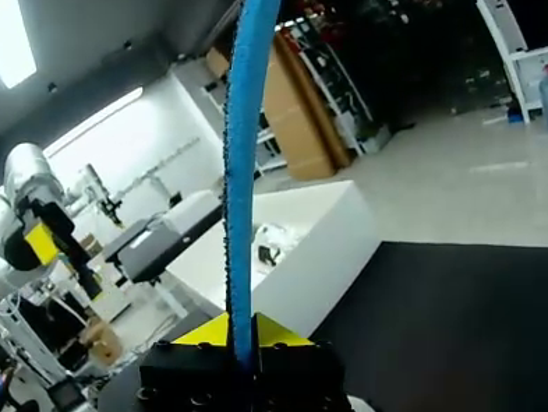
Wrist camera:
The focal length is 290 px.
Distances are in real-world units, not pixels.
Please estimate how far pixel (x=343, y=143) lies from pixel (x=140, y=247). about 8.4 feet
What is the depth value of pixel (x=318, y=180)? about 11.7 feet
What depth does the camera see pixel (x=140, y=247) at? about 6.3 feet
